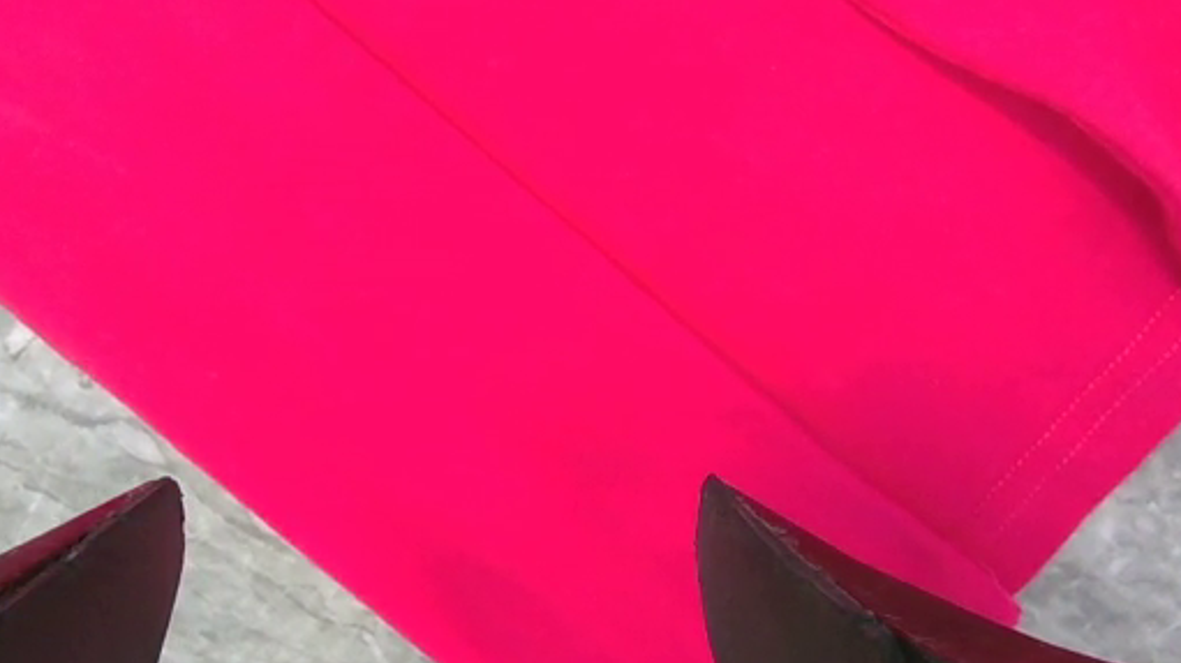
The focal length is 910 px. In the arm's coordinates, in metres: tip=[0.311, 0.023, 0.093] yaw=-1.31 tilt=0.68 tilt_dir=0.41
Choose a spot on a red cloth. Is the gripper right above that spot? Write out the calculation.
Red cloth: pixel (472, 188)
Where the gripper would land: (486, 404)
Gap right in the picture ≈ -0.004 m
Gap up in the picture ≈ 0.053 m
Picture right, in the arm's axes = (cos(yaw), sin(yaw)) = (cos(-1.31), sin(-1.31)) = (0.258, -0.966)
Picture up, in the arm's axes = (-sin(yaw), cos(yaw)) = (0.966, 0.258)
Move = gap right * picture right + gap up * picture up = -0.004 * (0.258, -0.966) + 0.053 * (0.966, 0.258) = (0.050, 0.018) m
New position = tip + move = (0.311, 0.023) + (0.050, 0.018) = (0.361, 0.041) m
Length of the move = sqrt(0.050^2 + 0.018^2) = 0.053 m
Lined up (within 0.02 m)? 0.053 >= 0.02, so no
